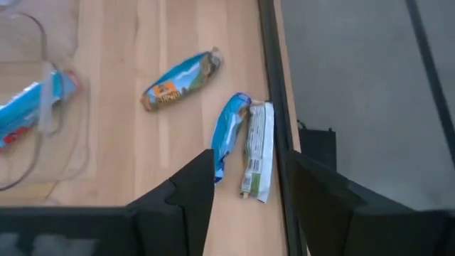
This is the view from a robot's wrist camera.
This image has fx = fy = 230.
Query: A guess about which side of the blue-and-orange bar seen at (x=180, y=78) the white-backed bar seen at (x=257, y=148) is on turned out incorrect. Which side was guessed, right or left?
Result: left
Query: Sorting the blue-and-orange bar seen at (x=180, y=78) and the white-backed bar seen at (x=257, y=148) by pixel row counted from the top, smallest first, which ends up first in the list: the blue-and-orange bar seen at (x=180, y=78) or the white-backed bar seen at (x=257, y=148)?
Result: the blue-and-orange bar
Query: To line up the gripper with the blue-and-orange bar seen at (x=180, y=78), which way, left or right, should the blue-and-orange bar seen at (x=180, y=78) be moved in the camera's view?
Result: right
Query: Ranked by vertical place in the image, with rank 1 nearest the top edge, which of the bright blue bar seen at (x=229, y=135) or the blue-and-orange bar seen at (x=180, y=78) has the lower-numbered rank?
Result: the blue-and-orange bar
